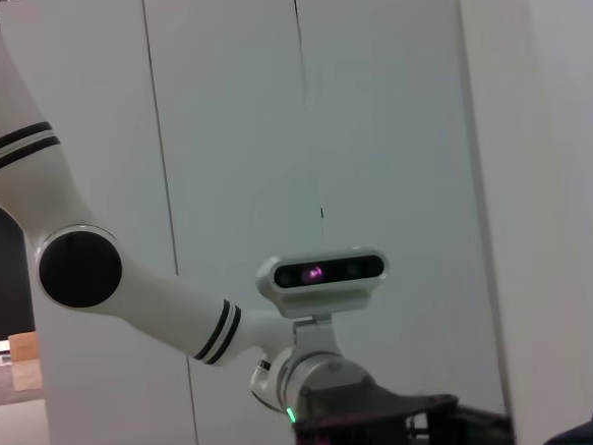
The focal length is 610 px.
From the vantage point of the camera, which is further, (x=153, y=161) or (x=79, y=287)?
(x=153, y=161)

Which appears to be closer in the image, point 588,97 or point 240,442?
point 588,97

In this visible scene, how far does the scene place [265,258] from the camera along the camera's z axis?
122.3cm

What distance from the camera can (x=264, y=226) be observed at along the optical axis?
1.228 meters

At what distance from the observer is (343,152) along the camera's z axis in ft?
4.023

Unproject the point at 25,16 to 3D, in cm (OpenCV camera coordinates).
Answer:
(-53.6, -40.8, 125.1)

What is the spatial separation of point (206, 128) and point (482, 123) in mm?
537

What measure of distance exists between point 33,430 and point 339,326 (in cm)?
263.0

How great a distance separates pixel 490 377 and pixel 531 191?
0.417 meters

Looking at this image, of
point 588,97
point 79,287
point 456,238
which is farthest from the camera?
point 456,238

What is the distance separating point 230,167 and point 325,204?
0.205 m

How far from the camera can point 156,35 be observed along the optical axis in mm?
1246

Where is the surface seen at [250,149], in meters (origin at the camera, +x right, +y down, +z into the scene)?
(-0.091, -0.146, 1.233)

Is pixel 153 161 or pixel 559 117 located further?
pixel 153 161

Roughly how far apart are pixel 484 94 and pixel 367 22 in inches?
10.82

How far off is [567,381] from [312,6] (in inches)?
32.72

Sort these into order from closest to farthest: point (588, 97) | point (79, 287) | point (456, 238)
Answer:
point (79, 287) → point (588, 97) → point (456, 238)

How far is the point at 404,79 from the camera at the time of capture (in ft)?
4.020

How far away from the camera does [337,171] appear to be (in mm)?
1226

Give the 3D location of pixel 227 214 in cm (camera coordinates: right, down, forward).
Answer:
(-13.8, -1.6, 123.2)

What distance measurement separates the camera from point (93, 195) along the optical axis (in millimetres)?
1247

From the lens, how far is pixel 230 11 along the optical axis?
1.243 m

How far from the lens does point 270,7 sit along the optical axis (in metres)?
1.240
